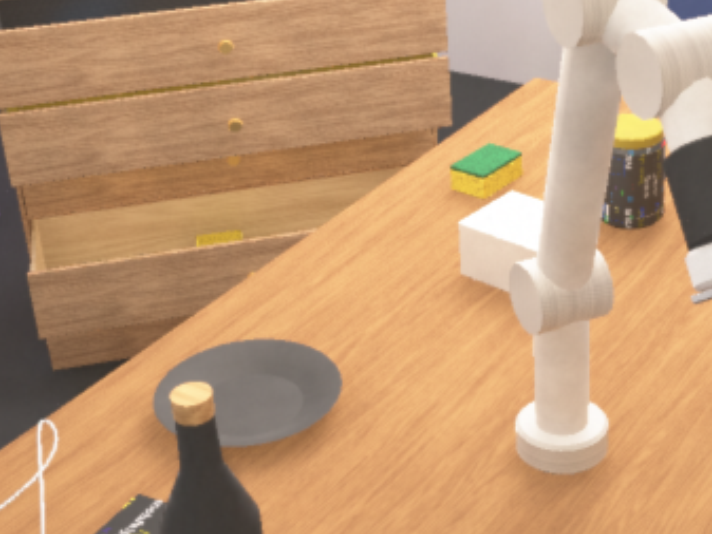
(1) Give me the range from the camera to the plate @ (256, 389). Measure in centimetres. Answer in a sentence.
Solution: It's 157 cm away.
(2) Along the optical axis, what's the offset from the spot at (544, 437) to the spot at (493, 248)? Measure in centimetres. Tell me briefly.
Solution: 30 cm behind.
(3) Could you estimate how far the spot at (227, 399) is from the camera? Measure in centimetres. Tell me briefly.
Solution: 156 cm or so.
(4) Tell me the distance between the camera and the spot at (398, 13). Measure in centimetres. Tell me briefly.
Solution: 274 cm or so.
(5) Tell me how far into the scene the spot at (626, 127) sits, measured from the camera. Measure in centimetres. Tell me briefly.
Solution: Roughly 180 cm.
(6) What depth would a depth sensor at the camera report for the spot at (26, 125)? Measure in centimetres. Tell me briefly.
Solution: Around 271 cm.
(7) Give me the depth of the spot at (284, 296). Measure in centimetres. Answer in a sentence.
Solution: Its depth is about 175 cm.
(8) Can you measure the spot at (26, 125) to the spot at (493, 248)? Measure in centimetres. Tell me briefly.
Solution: Around 129 cm.
